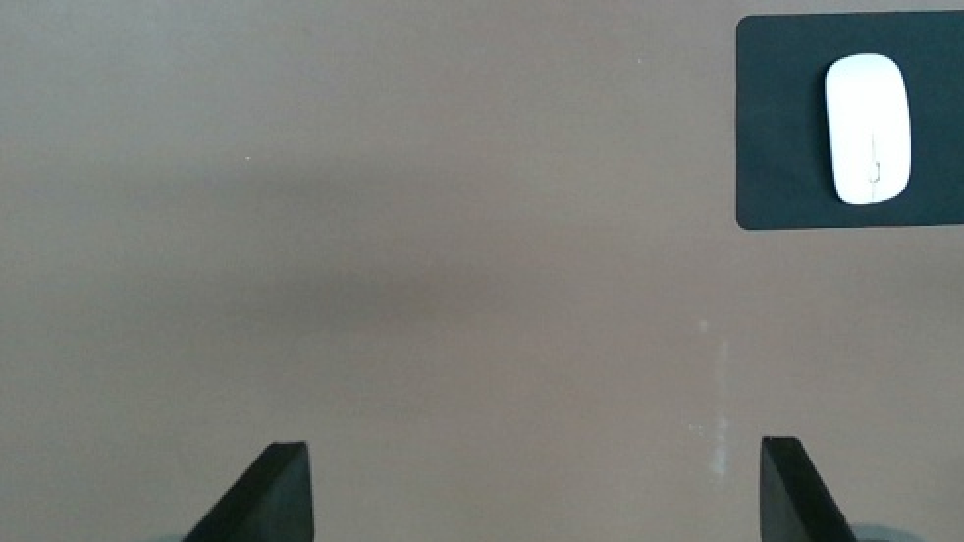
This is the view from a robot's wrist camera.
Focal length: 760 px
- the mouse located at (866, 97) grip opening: 5.9 cm
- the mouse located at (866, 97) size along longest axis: 11.1 cm
